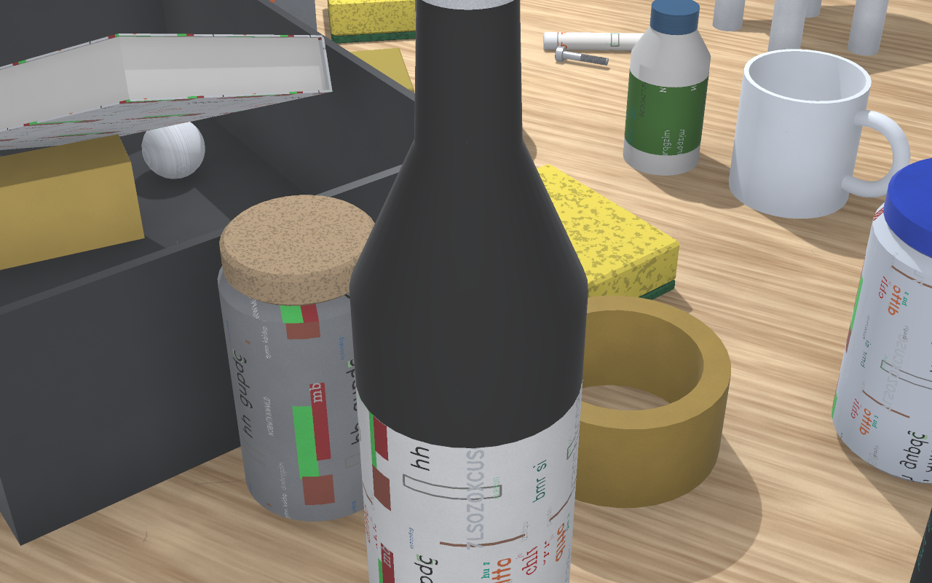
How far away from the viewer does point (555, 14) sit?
104.3cm

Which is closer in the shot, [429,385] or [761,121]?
[429,385]

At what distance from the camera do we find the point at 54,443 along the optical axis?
21.36 inches

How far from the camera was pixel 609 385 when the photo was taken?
64.8 centimetres

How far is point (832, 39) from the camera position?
100.0 centimetres

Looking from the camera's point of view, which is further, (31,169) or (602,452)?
(31,169)

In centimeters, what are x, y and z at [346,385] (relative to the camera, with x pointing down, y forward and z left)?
(3.9, 52.3, 5.0)

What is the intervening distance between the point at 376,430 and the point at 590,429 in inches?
6.78

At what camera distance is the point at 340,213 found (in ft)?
1.73

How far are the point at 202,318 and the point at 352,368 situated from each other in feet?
0.27

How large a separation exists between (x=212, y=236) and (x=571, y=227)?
0.785 feet

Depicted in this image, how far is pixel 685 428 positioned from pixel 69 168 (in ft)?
1.27

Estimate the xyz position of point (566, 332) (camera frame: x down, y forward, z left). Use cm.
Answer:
(1.2, 38.0, -3.0)

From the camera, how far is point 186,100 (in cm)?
60.2

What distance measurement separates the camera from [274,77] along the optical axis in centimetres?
64.4

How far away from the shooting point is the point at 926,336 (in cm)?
53.9

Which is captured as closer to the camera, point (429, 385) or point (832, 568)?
point (429, 385)

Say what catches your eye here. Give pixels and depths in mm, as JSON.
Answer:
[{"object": "bolt", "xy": [578, 57], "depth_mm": 958}]
